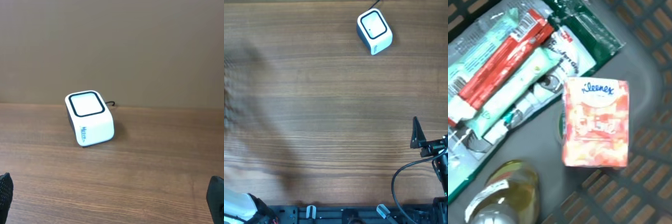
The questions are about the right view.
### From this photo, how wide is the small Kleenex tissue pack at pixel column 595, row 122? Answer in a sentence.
The small Kleenex tissue pack at pixel column 595, row 122 is roughly 0.053 meters across.

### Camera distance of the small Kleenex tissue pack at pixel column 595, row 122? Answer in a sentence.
The camera is separated from the small Kleenex tissue pack at pixel column 595, row 122 by 0.214 meters.

